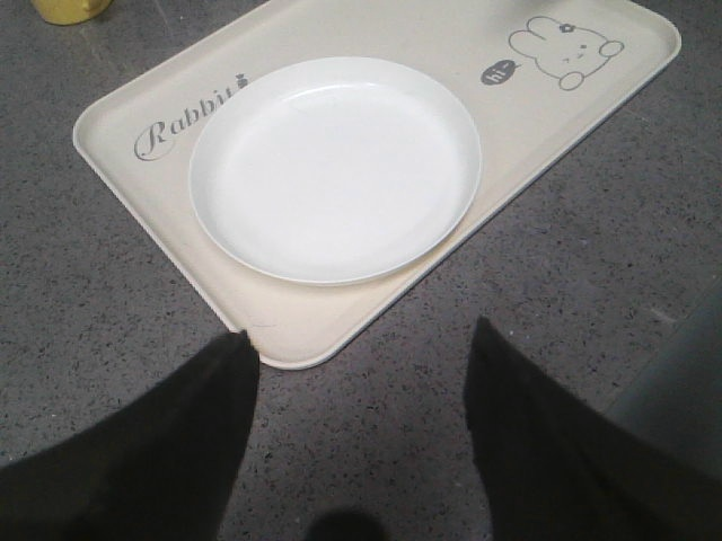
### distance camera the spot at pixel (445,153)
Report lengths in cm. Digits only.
36.0

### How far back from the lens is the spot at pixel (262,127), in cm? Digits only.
38.8

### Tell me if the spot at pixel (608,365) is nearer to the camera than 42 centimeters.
yes

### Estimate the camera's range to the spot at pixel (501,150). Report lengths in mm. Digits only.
365

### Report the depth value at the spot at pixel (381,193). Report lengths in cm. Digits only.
35.0

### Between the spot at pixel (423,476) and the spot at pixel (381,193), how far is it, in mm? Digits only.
168

